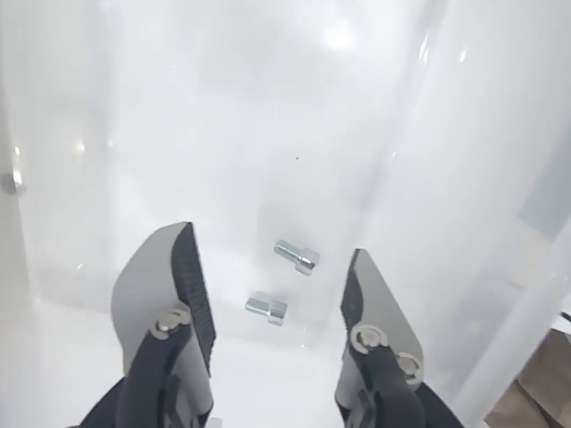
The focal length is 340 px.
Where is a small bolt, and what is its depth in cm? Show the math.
Location: (307, 258)
Edges: (275, 246), (315, 266)
Size in pixels = sqrt((315 - 275)**2 + (266 - 246)**2) = 45 px
Physical size ~ 2.6 cm
Distance = focal length * physical size / size in pixels = 340 * 2.6 / 45 = 19.6 cm
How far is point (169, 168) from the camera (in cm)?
17.3
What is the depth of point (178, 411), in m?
0.083
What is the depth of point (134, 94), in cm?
15.6
